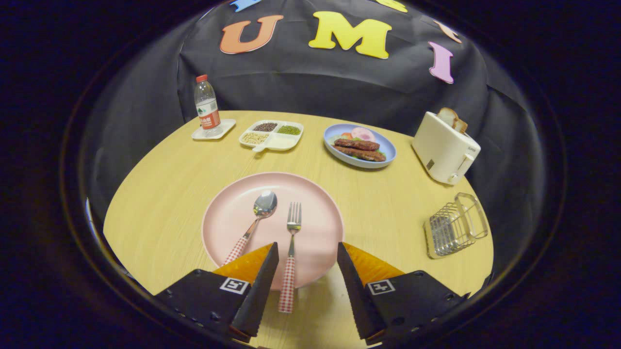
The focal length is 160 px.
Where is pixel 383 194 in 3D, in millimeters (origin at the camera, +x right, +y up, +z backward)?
(139, -39, -296)

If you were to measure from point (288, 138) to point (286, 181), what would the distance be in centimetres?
17.1

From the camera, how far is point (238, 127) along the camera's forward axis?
44.2 cm

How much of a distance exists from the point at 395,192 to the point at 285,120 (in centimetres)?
43.2

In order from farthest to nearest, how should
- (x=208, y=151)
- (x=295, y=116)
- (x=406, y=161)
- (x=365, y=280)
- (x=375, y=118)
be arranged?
(x=375, y=118)
(x=295, y=116)
(x=406, y=161)
(x=208, y=151)
(x=365, y=280)

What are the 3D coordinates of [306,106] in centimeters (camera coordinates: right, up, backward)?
(-3.8, 36.9, -63.2)

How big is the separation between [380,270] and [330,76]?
28.44 inches

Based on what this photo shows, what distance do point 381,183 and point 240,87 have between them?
748 mm

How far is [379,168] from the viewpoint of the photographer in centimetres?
36.2

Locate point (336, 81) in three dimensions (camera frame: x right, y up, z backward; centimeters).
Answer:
(9.4, 47.5, -53.9)

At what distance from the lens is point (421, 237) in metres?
0.218

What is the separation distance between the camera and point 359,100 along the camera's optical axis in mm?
593

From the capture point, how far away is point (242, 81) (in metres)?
0.533

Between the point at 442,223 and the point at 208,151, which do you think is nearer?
the point at 442,223

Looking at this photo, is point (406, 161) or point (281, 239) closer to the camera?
point (281, 239)

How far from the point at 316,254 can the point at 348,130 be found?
409mm

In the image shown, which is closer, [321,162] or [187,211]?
[187,211]

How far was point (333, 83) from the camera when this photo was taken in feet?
1.803

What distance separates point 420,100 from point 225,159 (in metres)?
0.847

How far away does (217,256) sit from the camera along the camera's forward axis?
0.483 ft

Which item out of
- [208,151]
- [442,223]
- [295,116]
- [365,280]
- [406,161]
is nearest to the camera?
[365,280]

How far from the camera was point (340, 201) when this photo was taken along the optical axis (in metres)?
0.273

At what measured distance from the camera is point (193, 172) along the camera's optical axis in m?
0.275
